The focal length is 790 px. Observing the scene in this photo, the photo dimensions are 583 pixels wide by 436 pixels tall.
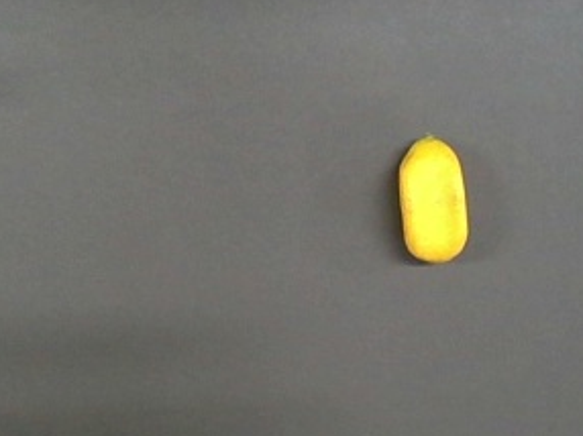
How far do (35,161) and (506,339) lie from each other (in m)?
0.374

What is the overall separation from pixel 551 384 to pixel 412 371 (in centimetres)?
10.7

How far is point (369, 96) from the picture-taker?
1.858ft

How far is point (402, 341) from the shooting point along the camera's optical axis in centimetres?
59.1

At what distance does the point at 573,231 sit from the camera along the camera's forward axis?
0.579 m

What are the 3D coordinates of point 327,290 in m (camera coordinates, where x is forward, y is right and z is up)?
(0.586, 0.027, -0.054)

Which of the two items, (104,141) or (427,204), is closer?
(427,204)

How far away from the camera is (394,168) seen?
573 mm

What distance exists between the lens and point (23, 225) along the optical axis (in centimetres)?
58.0

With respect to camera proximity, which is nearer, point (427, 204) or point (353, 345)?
point (427, 204)

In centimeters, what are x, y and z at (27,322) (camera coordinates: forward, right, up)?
(59.0, -19.9, -8.0)

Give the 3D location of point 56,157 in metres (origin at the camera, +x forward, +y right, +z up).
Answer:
(0.573, -0.171, 0.043)

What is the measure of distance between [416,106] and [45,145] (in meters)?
0.269

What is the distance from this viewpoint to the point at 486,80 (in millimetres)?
564

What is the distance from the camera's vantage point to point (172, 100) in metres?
0.567

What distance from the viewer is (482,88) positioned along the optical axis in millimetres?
565

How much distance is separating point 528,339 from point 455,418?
83mm

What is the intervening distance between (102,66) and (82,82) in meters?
0.019

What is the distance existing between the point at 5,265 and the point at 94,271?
6.7 centimetres

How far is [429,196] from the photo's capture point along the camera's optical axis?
529 mm

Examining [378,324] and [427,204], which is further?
[378,324]
